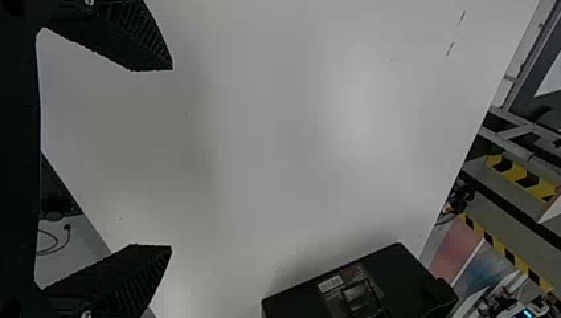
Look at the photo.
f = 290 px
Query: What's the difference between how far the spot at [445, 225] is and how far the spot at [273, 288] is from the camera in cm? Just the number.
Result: 218.1
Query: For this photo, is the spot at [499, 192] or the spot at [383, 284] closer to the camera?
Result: spot at [383, 284]
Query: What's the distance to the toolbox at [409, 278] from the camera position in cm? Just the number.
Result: 55.4
